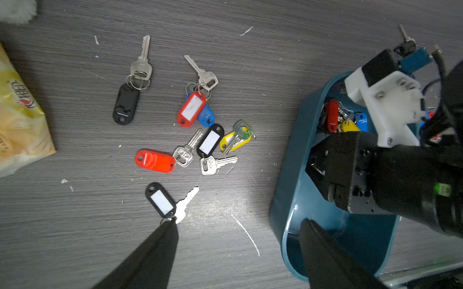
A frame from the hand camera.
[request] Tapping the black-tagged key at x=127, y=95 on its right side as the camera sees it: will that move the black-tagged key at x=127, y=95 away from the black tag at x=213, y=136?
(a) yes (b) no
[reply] a
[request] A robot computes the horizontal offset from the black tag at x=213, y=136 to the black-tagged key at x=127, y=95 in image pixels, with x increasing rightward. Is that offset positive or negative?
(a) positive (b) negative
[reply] b
